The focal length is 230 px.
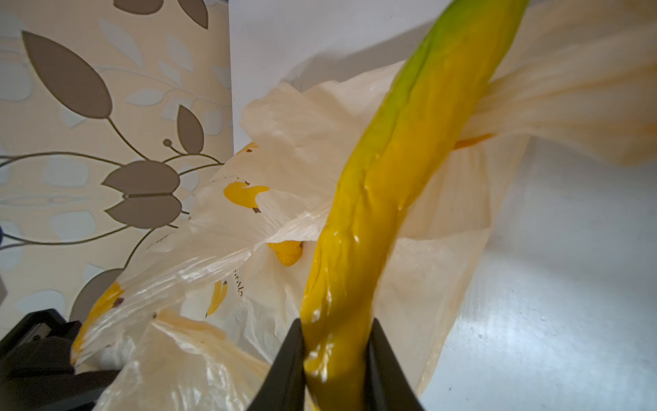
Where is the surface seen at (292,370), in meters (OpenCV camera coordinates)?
(-0.014, 0.049, 0.070)

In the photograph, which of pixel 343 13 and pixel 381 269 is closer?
pixel 381 269

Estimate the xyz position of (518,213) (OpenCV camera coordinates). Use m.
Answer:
(0.123, 0.009, 0.155)

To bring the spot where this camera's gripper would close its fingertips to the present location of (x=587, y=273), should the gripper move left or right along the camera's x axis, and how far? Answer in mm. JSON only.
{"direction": "right", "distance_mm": 146}

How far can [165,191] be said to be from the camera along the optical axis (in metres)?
0.58

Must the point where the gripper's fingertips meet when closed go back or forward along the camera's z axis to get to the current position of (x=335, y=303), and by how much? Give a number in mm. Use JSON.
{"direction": "back", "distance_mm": 24}

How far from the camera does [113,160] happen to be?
0.51 metres

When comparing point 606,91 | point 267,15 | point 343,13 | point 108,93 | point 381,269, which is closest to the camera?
point 381,269

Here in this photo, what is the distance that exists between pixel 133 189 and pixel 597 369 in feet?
2.49

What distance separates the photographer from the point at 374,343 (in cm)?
7.3

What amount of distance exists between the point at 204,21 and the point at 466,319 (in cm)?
79.1

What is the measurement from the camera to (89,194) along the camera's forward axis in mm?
493

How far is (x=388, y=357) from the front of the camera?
0.216 ft

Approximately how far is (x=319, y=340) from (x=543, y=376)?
177 mm

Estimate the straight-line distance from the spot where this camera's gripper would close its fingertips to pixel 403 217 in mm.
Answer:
55

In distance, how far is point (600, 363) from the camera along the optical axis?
0.13 meters

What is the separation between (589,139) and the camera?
0.420ft

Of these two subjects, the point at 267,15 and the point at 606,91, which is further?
the point at 267,15

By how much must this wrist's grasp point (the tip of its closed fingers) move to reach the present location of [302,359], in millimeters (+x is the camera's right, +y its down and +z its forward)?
(-10, 0, -17)

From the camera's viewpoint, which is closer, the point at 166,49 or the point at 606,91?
the point at 606,91

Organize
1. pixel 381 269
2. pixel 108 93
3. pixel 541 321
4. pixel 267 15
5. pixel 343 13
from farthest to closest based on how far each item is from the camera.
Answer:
pixel 108 93, pixel 267 15, pixel 343 13, pixel 541 321, pixel 381 269

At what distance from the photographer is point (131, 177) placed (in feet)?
1.75

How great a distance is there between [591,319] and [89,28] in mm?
826

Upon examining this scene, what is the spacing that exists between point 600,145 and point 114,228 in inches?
30.41

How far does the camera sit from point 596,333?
132 millimetres

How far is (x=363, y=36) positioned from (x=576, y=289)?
0.865ft

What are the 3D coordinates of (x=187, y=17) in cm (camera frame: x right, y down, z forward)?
(-36.8, -42.0, 56.2)
